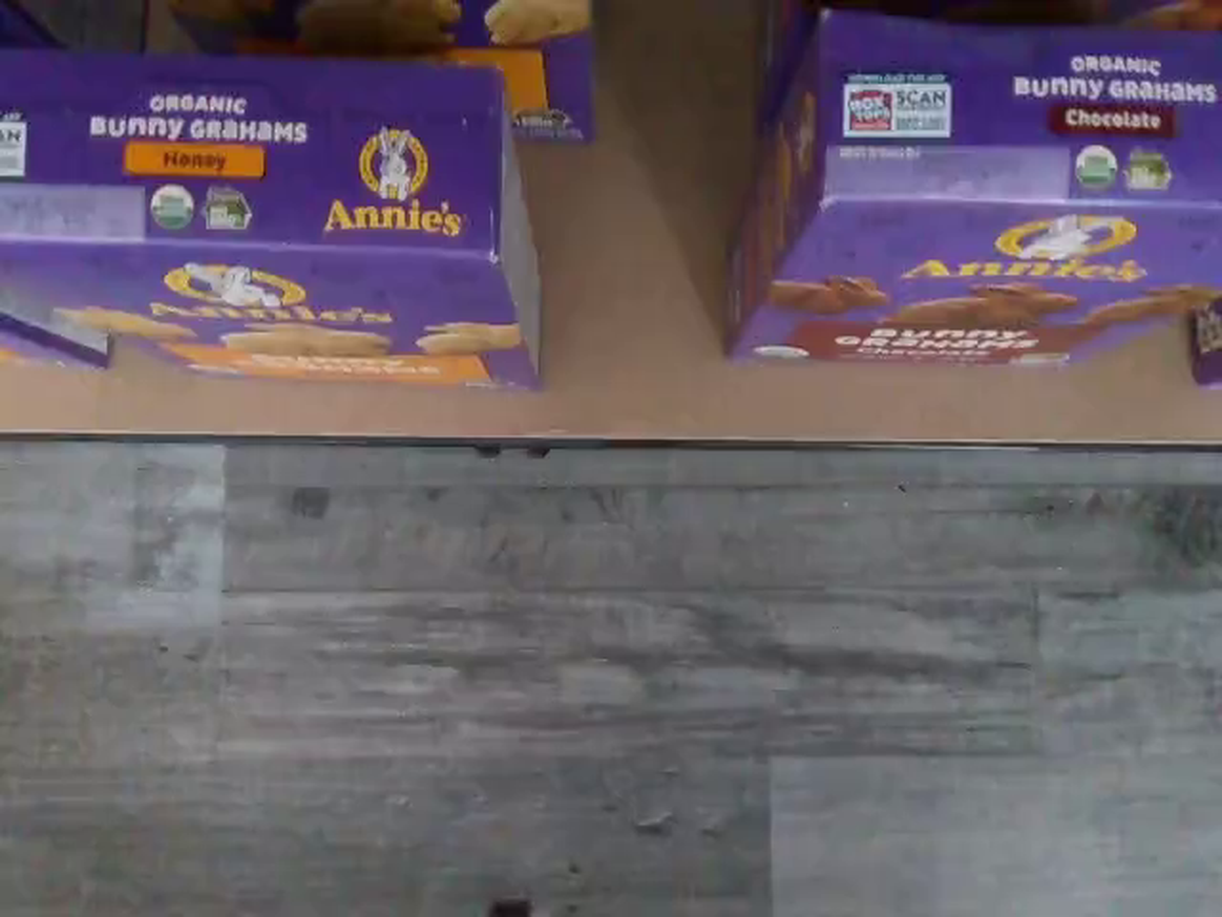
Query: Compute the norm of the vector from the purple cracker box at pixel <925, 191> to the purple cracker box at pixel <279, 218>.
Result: 149 millimetres
